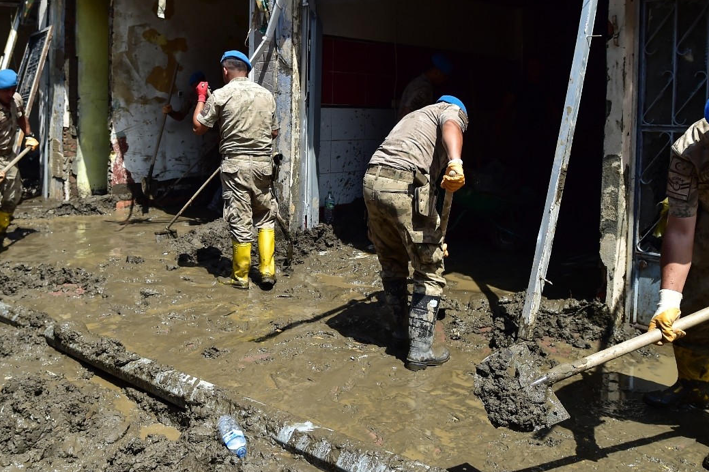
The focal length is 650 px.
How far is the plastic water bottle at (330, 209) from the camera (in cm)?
711.3
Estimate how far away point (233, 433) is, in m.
3.014
